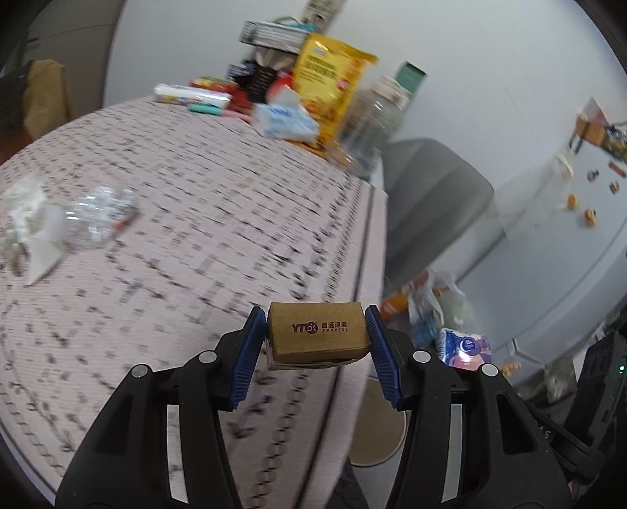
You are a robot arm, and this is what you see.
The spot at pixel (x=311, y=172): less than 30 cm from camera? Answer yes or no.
No
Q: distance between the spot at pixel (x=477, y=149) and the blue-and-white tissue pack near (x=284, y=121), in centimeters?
Around 78.9 cm, point to point.
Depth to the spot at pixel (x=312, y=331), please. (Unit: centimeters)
Depth: 10.0 cm.
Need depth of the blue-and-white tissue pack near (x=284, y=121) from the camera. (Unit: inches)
17.9 in.
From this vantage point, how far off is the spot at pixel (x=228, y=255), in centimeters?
Approximately 22.9 cm.
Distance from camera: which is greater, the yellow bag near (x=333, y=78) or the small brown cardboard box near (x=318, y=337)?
Probably the yellow bag.
